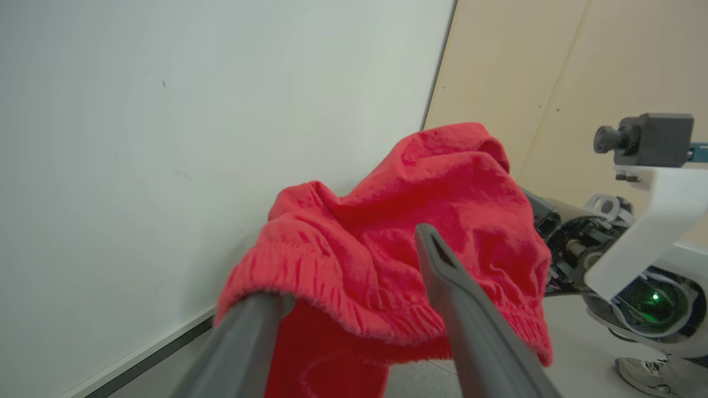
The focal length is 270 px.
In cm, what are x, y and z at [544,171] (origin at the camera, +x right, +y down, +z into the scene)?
(98.0, -20.4, 135.5)

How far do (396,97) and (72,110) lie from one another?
1084 millimetres

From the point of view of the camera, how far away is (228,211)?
2.089 feet

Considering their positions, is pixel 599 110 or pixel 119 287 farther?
pixel 599 110

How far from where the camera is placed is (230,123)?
0.56 metres

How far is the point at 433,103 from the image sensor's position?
1508 mm

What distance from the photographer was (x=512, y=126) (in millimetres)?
1360

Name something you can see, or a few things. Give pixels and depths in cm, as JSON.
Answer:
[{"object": "shoe", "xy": [642, 376], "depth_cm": 72.9}]

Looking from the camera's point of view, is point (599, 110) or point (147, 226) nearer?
point (147, 226)

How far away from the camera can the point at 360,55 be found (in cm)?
86.5

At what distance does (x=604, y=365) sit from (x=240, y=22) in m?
1.38

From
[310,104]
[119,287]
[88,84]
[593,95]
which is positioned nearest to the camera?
[88,84]

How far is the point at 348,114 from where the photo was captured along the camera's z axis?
3.025 feet

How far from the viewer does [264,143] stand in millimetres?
659

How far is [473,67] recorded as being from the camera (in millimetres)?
1350

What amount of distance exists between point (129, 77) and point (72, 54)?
70 mm

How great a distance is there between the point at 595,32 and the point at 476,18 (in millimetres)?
512

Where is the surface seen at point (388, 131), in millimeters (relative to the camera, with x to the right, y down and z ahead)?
(160, -366, 1240)
